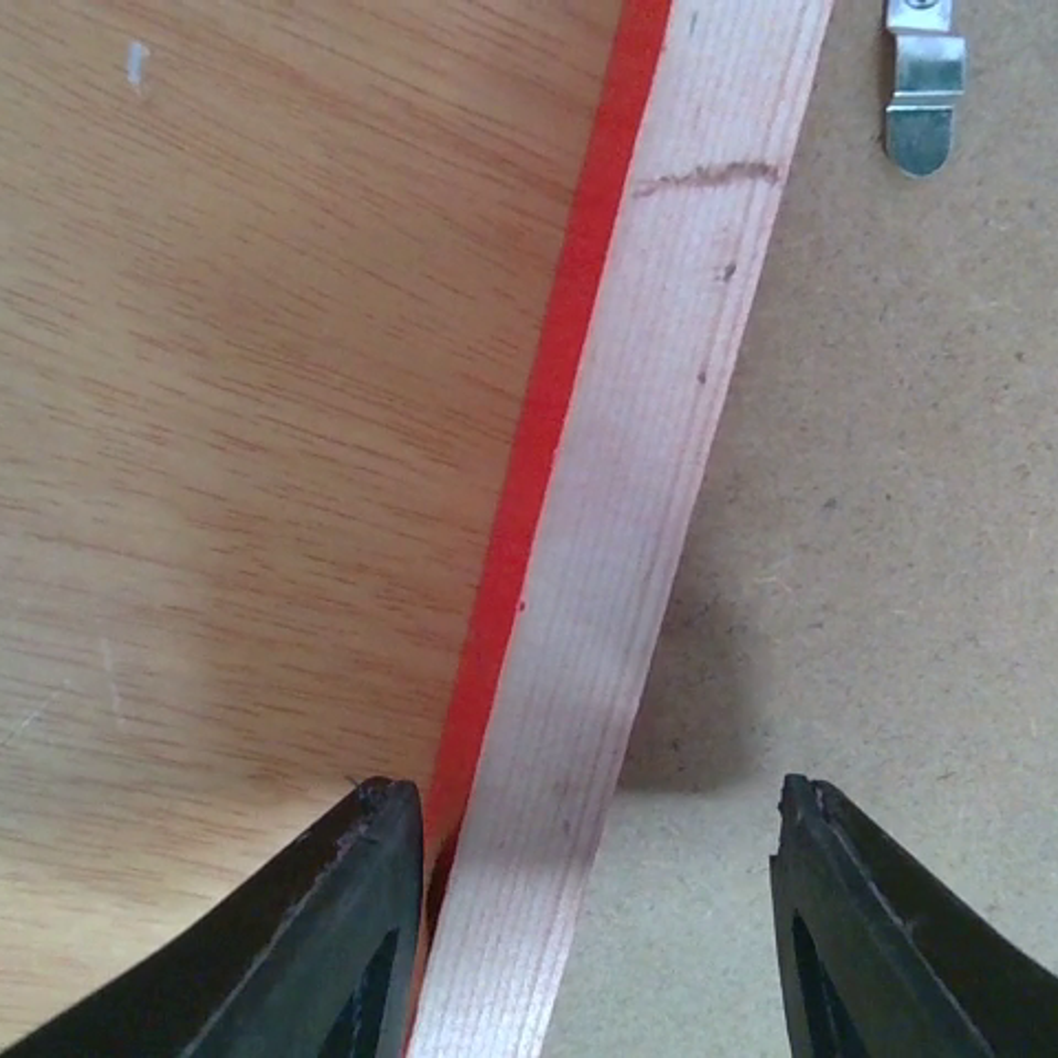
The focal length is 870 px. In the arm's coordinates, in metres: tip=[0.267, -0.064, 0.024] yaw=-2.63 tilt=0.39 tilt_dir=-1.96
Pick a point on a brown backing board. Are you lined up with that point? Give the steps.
Brown backing board: pixel (997, 552)
Where the gripper would land: (598, 828)
Gap right in the image ≈ 0.063 m
Gap up in the image ≈ 0.024 m
Image right, in the arm's axes = (cos(yaw), sin(yaw)) = (cos(-2.63), sin(-2.63)) = (-0.872, -0.490)
Image up, in the arm's axes = (-sin(yaw), cos(yaw)) = (0.490, -0.872)
Move = gap right * image right + gap up * image up = 0.063 * (-0.872, -0.490) + 0.024 * (0.490, -0.872) = (-0.043, -0.052) m
New position = tip + move = (0.267, -0.064) + (-0.043, -0.052) = (0.224, -0.116) m
Distance to move = sqrt((-0.043)^2 + (-0.052)^2) = 0.067 m
Lined up (within 0.02 m)? 0.067 >= 0.02, so no
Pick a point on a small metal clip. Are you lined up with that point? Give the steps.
Small metal clip: pixel (922, 100)
Where the gripper would land: (598, 828)
Gap right in the image ≈ 0.045 m
Gap up in the image ≈ 0.082 m
Image right, in the arm's axes = (cos(yaw), sin(yaw)) = (cos(-2.63), sin(-2.63)) = (-0.872, -0.490)
Image up, in the arm's axes = (-sin(yaw), cos(yaw)) = (0.490, -0.872)
Move = gap right * image right + gap up * image up = 0.045 * (-0.872, -0.490) + 0.082 * (0.490, -0.872) = (0.001, -0.094) m
New position = tip + move = (0.267, -0.064) + (0.001, -0.094) = (0.268, -0.158) m
Distance to move = sqrt(0.001^2 + (-0.094)^2) = 0.094 m
Lined up (within 0.02 m)? 0.094 >= 0.02, so no
